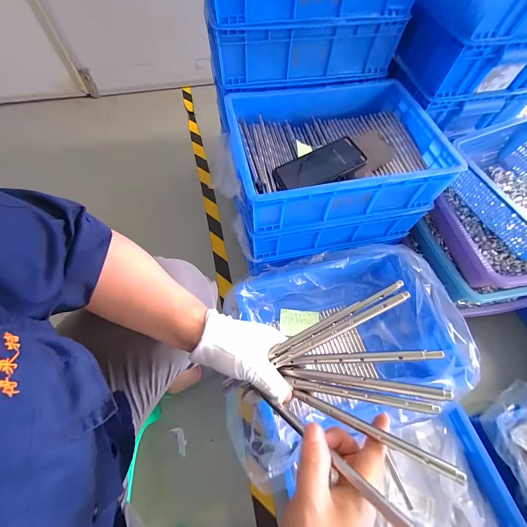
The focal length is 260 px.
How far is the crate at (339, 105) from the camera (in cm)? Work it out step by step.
Opposite edges: (235, 172), (450, 143)
True span ≈ 47.0 cm
Span in pixels = sqrt((450 - 235)^2 + (172 - 143)^2) = 217 px
Distance from the camera = focal length * true span / span in pixels = 260 * 47.0 / 217 = 56.3 cm
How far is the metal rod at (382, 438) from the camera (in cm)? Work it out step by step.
Opposite edges: (293, 391), (466, 479)
True span ≈ 16.5 cm
Span in pixels = sqrt((466 - 293)^2 + (479 - 391)^2) = 194 px
Distance from the camera = focal length * true span / span in pixels = 260 * 16.5 / 194 = 22.1 cm
